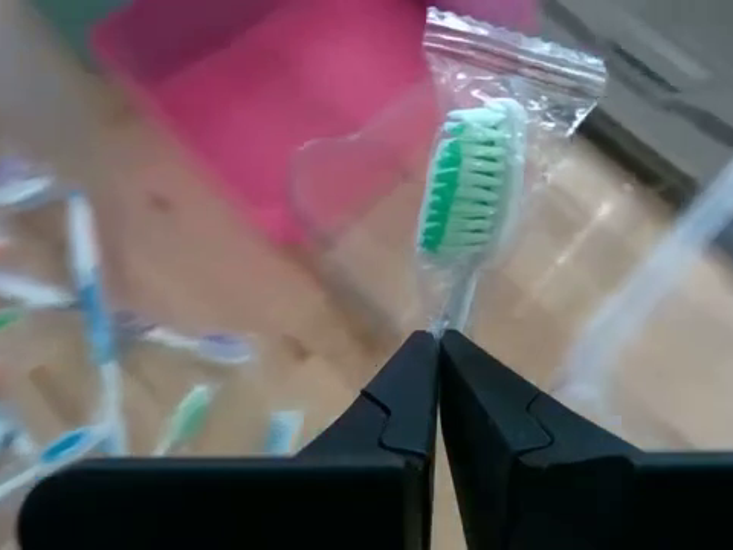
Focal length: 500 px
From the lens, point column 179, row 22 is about 36.2cm away.
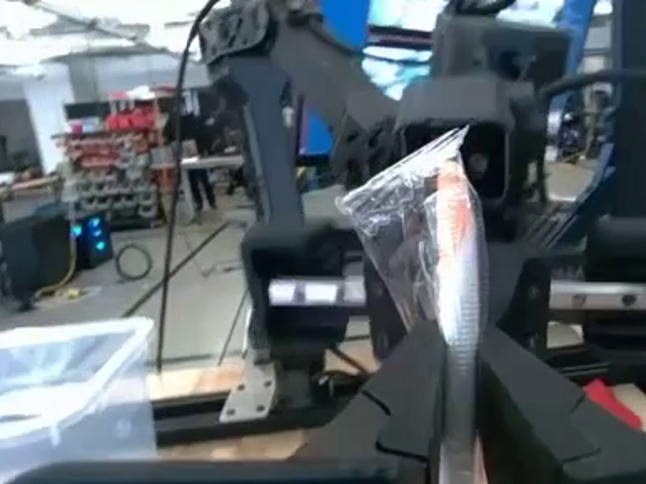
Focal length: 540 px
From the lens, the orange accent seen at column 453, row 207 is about 10.4cm away.
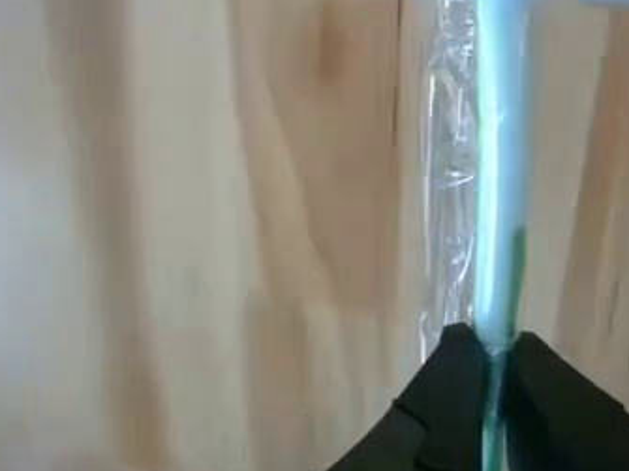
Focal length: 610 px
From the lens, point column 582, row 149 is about 13.5cm away.
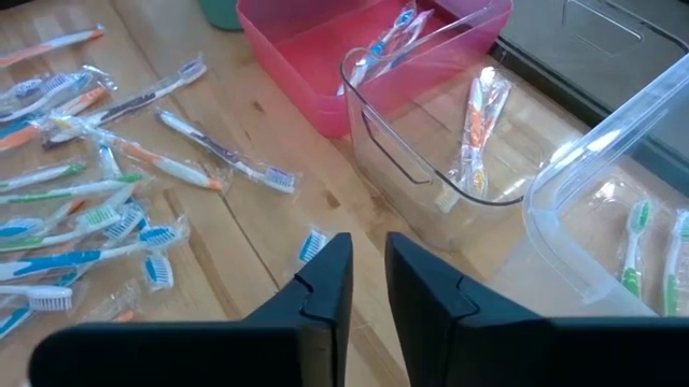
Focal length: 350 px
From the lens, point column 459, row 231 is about 31.1cm away.
